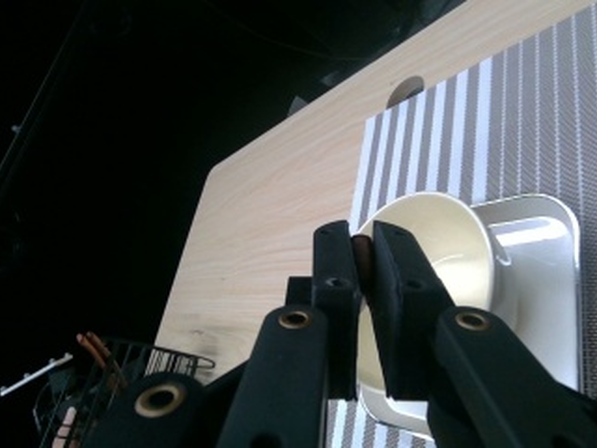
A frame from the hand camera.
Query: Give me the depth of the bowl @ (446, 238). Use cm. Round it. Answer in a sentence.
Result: The camera is separated from the bowl @ (446, 238) by 27 centimetres.
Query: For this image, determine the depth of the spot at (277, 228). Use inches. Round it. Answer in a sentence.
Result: The distance between the lens and the spot at (277, 228) is 21 inches.
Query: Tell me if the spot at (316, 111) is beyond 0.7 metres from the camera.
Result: No.
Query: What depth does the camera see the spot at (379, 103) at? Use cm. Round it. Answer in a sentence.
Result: From where the picture was taken, the spot at (379, 103) is about 45 centimetres away.
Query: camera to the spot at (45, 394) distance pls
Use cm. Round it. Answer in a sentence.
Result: The range from the camera to the spot at (45, 394) is 58 centimetres.
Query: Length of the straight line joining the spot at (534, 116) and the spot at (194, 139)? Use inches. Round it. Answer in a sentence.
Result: The real-world distance between the spot at (534, 116) and the spot at (194, 139) is approximately 51 inches.
